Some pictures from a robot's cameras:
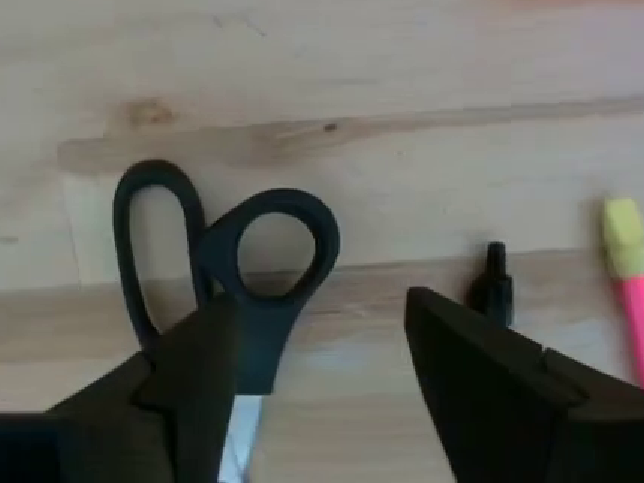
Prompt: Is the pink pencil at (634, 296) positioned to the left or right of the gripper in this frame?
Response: right

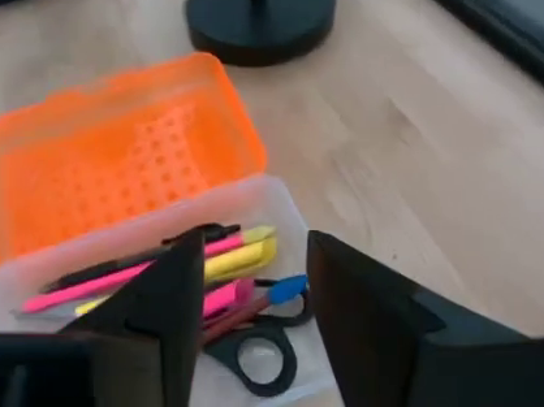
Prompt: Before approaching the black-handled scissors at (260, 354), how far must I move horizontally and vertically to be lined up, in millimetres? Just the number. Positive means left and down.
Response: -15, 124

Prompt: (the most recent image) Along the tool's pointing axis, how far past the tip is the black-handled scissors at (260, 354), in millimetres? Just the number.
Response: 94

